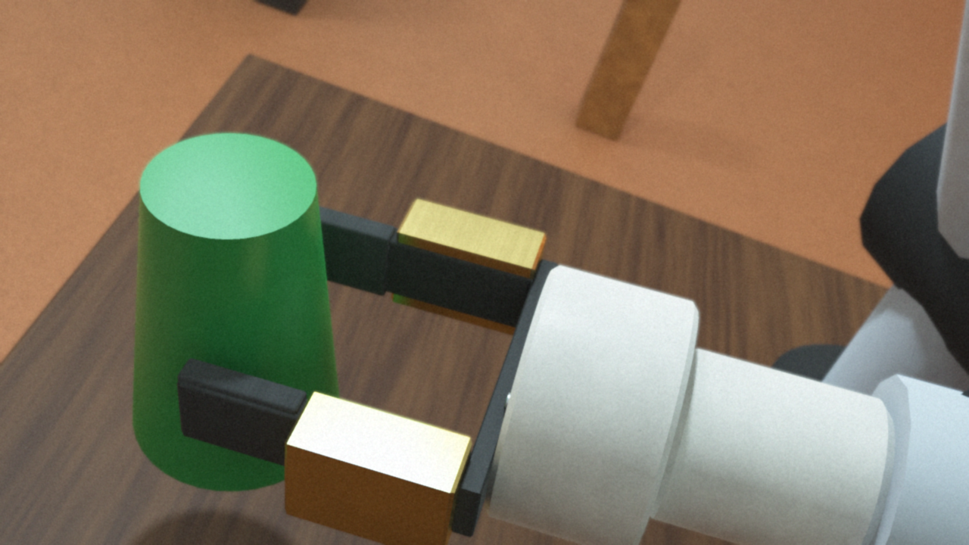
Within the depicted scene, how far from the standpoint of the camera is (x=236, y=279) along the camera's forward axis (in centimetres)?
28.1

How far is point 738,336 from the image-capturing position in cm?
57.5

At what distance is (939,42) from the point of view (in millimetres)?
2894

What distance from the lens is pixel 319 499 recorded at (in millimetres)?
279

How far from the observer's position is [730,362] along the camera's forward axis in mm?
297

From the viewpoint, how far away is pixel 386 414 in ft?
0.91

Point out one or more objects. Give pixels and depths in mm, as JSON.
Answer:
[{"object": "cup", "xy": [226, 292], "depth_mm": 283}]

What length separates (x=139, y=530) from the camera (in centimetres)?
38.1

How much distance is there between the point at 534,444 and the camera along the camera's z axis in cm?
27.4

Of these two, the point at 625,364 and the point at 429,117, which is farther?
the point at 429,117

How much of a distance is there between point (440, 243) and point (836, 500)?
0.442ft

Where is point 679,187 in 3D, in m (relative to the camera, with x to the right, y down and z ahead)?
(0.343, -0.150, 1.904)

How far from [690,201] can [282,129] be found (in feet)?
4.50

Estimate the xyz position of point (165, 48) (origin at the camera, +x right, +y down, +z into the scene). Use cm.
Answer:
(-51.3, -36.1, 173.9)

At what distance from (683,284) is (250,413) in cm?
36.0

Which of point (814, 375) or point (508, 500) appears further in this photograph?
point (814, 375)

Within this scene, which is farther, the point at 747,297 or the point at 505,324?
the point at 747,297
